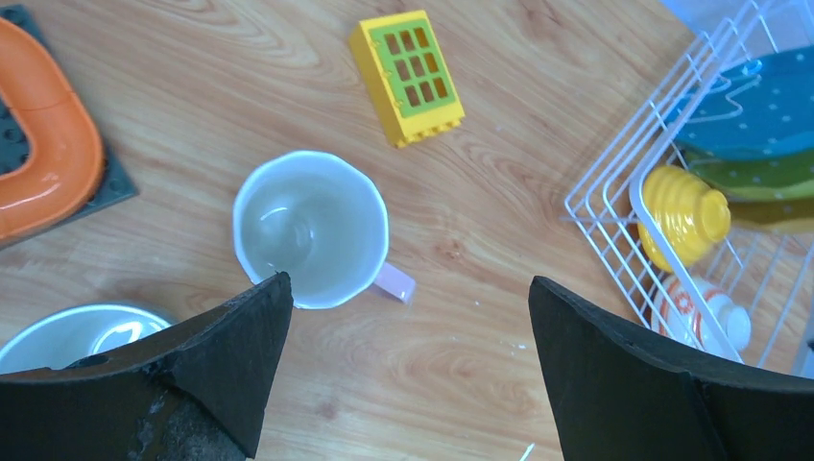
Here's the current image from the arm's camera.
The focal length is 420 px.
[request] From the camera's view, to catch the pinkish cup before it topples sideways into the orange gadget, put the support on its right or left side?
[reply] Left.
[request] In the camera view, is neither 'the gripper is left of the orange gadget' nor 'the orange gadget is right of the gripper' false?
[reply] No.
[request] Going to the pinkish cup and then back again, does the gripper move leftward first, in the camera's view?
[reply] Yes.
